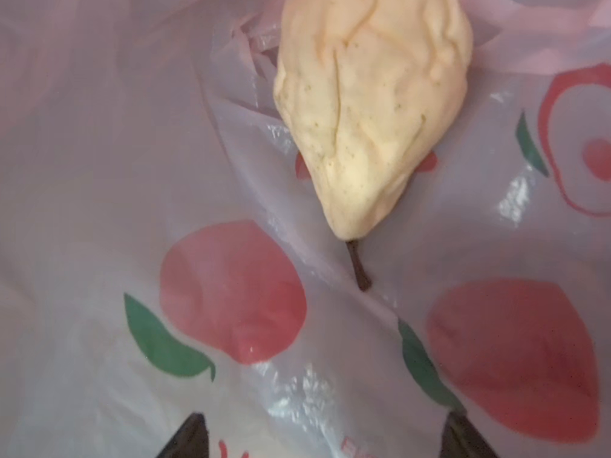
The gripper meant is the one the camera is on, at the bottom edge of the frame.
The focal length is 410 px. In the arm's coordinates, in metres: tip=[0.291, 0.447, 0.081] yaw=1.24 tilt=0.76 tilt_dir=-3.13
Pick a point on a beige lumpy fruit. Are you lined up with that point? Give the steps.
Beige lumpy fruit: at (375, 27)
Going straight down, the gripper lands at: (364, 391)
Offset right in the image ≈ 0.016 m
Offset up in the image ≈ 0.103 m
Image right, in the arm's axes = (cos(yaw), sin(yaw)) = (cos(1.24), sin(1.24)) = (0.325, 0.946)
Image up, in the arm's axes = (-sin(yaw), cos(yaw)) = (-0.946, 0.325)
Move = offset right × image right + offset up × image up = 0.016 × (0.325, 0.946) + 0.103 × (-0.946, 0.325) = (-0.092, 0.049) m
Goal = tip + move = (0.291, 0.447) + (-0.092, 0.049) = (0.199, 0.496) m
Distance to move = √((-0.092)² + 0.049²) = 0.104 m
Lined up (within 0.02 m)? 0.104 ≥ 0.02, so no
